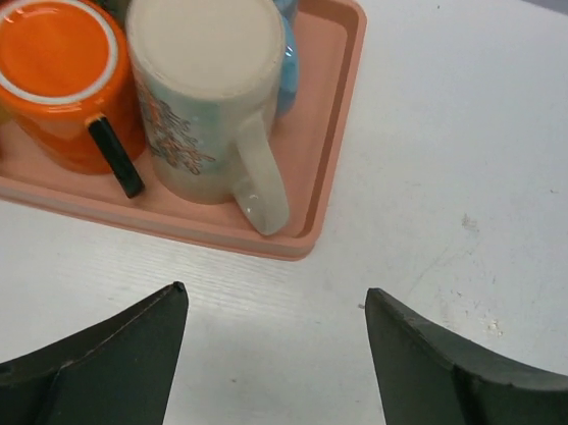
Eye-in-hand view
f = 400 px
Input: Looking at a transparency of this image from its reverse side, is the black handle to the right or left?
Options: left | right
Output: right
Input: If your gaze crosses the photo side to side and lands on the black handle earlier than the cream mug near (206, 56), which edge is it heading toward, right or left?
Options: left | right
Output: right
Input: Placing a thin print of this photo face down on a lightbox and looking down through the paper, which side would the orange mug near (52, 56) appear on: left or right?
Options: left | right
Output: right
Input: If the cream mug near (206, 56) and the orange mug near (52, 56) got mixed up and traded places, where would the cream mug near (206, 56) sit relative to the orange mug near (52, 56) afterward, right or left?
Options: left | right
Output: left
